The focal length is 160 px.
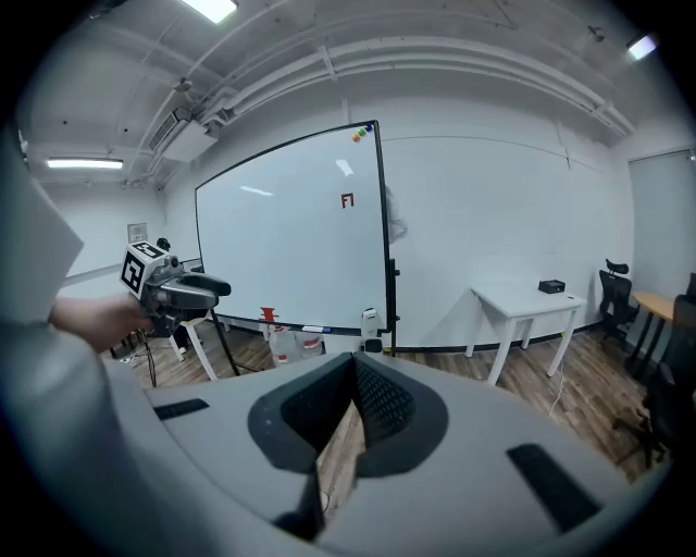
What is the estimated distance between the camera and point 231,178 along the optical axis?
0.73 metres

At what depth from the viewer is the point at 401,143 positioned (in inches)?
49.90

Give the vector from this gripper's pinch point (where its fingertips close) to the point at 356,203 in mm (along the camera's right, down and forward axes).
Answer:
(26, -336, 521)

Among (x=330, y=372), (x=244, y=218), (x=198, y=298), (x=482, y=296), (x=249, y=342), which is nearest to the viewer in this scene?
(x=330, y=372)

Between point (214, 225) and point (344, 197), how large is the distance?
33.08 inches

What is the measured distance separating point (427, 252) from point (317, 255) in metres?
1.15

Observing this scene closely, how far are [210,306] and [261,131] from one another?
8.143 feet

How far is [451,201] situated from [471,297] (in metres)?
0.95

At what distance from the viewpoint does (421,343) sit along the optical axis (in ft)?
5.50

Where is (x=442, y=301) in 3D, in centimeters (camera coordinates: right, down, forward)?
(91.6, 27.4, 153.0)

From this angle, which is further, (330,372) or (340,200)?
(340,200)

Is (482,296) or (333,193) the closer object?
(333,193)

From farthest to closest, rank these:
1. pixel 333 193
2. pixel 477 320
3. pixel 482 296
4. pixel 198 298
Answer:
pixel 477 320 → pixel 482 296 → pixel 333 193 → pixel 198 298

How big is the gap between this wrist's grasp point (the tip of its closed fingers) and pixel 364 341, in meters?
1.80

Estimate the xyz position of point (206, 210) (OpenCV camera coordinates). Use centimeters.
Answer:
(-94.2, -41.7, 82.2)

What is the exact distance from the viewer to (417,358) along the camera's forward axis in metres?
1.61

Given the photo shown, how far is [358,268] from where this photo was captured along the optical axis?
68.5 cm

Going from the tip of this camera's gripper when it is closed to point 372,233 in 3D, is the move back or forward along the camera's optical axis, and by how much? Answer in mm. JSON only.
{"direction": "forward", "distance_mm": 534}

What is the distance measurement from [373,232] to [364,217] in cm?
7.0

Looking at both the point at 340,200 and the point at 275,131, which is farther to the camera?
the point at 275,131

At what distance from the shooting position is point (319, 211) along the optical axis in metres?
0.67

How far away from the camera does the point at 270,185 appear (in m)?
0.69

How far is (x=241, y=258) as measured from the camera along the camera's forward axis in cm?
82.0

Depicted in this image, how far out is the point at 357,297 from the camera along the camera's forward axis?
0.72 m

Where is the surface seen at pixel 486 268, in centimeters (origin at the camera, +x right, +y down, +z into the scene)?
(131.9, -6.5, 134.1)

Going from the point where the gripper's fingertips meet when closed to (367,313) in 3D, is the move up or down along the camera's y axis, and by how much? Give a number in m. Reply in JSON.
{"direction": "down", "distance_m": 0.106}

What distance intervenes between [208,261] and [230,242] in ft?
0.97
